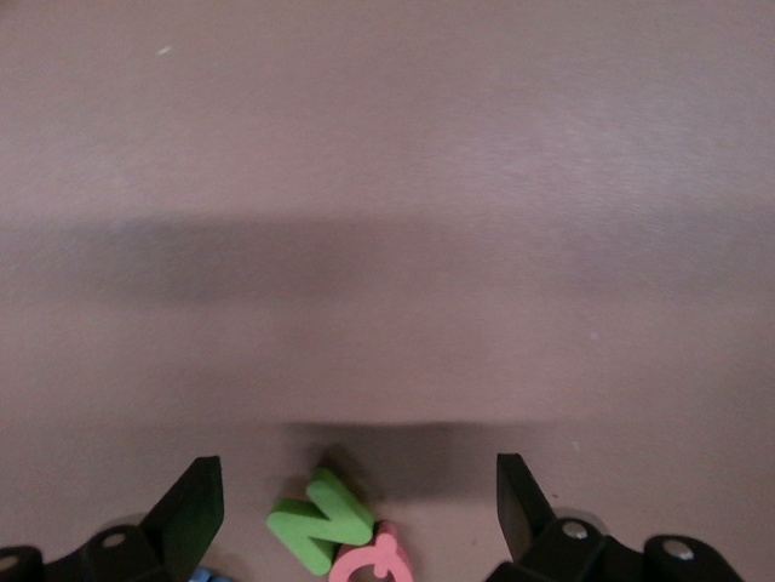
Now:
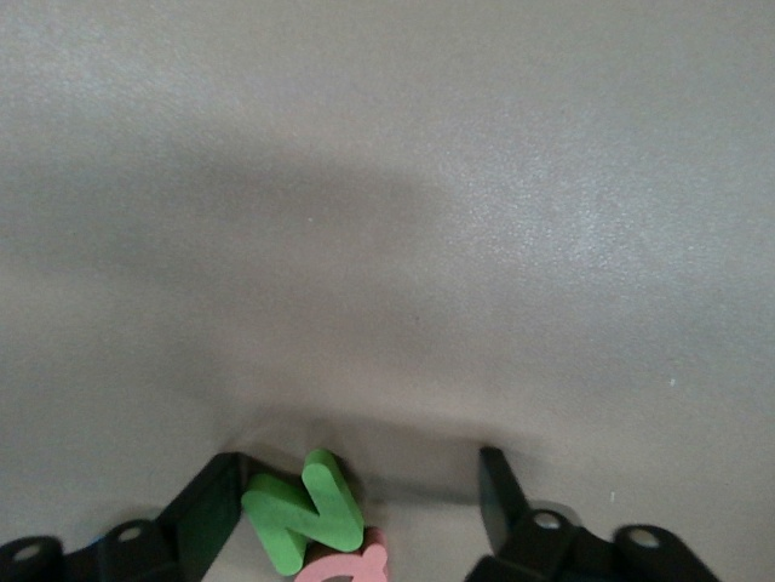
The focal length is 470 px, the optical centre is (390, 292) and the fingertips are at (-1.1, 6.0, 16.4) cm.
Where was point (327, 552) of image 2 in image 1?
[347, 549]
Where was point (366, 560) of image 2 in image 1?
[379, 549]
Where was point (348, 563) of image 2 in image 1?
[365, 554]
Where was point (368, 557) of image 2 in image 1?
[380, 546]
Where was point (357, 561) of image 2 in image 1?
[373, 551]
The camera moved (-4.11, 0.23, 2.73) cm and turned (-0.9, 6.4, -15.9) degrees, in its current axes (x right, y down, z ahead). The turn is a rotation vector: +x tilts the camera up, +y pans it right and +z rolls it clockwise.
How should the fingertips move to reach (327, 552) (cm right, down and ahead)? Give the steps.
Same point in image 1: (347, 549)
Lens distortion: small
Without the rotation = (347, 549) rotated by (0.9, -6.4, 15.9) degrees = (225, 517)
Shift in x = 225 - 327 = -102 px
Pixels from centre = 225 - 390 = -165 px
Depth = (focal length × move right - pixels from centre × move ahead) / shift = (470 × (-4.11) - (-165) × 2.73) / (-102) = (-1931.7 - (-450.45)) / (-102) = -1481.25 / (-102) = 14.5 cm
Right of the camera = (x - centre x) × depth / focal length = (327 - 390) × 14.5 / 470 = -1.9 cm
Down from the camera = (y - centre y) × depth / focal length = (552 - 292) × 14.5 / 470 = 8.0 cm
From the fingertips = (right, down, depth) - fingertips = (-1.9, 8.0, 14.5) - (-1.1, 6.0, 16.4) = (-0.8, 2.0, -1.9) cm
Would closing now pinch that exact spot? no
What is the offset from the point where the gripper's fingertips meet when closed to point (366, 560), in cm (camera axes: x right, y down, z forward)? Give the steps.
Same point in image 1: (379, 549)
Lens distortion: small
Without the rotation = (379, 549) rotated by (0.9, -6.4, 15.9) degrees = (257, 524)
Shift in x = 257 - 366 = -109 px
Pixels from centre = 257 - 390 = -133 px
Depth = (focal length × move right - pixels from centre × move ahead) / shift = (470 × (-4.11) - (-133) × 2.73) / (-109) = (-1931.7 - (-363.09)) / (-109) = -1568.61 / (-109) = 14.4 cm
Right of the camera = (x - centre x) × depth / focal length = (366 - 390) × 14.4 / 470 = -0.7 cm
Down from the camera = (y - centre y) × depth / focal length = (560 - 292) × 14.4 / 470 = 8.2 cm
From the fingertips = (right, down, depth) - fingertips = (-0.7, 8.2, 14.4) - (-1.1, 6.0, 16.4) = (0.4, 2.2, -2.0) cm
Would closing now pinch that exact spot? no
